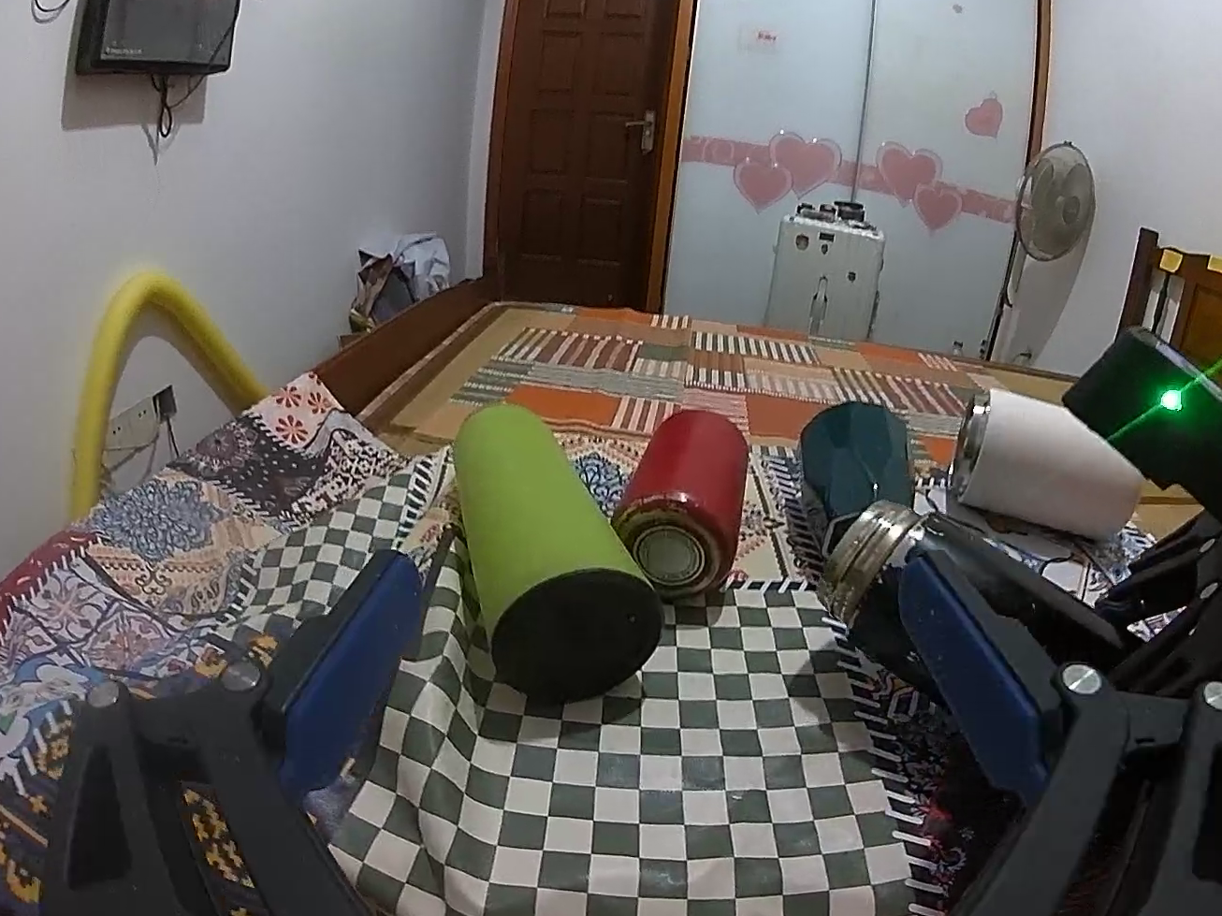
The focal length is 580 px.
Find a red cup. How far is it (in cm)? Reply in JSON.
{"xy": [685, 509], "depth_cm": 24.4}
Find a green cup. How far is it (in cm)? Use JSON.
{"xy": [549, 556], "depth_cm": 19.1}
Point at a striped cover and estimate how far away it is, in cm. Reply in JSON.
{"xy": [708, 368], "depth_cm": 113.7}
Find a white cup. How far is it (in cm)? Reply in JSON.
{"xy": [1050, 476], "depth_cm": 30.8}
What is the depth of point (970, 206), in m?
2.037
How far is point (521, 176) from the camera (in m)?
2.699
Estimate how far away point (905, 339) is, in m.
2.265
